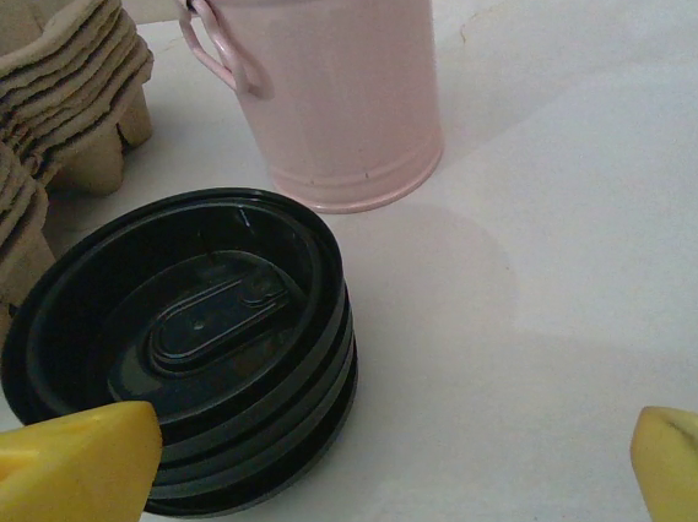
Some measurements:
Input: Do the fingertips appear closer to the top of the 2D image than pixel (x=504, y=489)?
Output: yes
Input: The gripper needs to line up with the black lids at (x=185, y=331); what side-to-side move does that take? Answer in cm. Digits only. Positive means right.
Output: -6.3
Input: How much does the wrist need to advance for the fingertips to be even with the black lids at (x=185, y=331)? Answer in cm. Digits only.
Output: 4.9
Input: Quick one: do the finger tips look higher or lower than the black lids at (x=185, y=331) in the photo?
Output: lower
